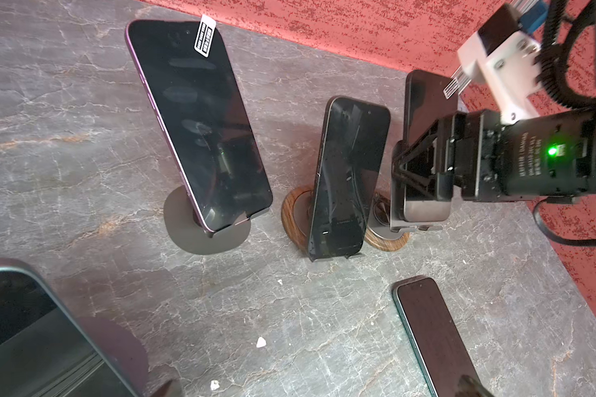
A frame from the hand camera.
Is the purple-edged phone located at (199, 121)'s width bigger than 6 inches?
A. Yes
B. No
B

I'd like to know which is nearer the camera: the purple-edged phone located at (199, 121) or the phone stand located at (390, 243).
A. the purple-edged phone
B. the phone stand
A

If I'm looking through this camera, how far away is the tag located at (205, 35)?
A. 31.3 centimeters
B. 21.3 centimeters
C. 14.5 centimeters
B

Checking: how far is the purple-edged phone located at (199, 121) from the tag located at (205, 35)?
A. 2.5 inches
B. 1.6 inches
A

